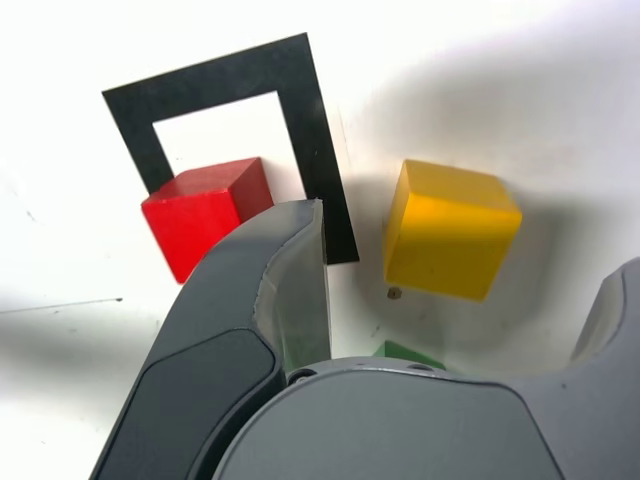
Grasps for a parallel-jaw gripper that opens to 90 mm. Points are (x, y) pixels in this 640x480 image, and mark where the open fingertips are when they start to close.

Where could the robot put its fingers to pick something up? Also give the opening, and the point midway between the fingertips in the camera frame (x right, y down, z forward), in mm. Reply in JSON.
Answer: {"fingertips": [[358, 194], [520, 242]], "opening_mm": 74, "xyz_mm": [54, -10, 170]}

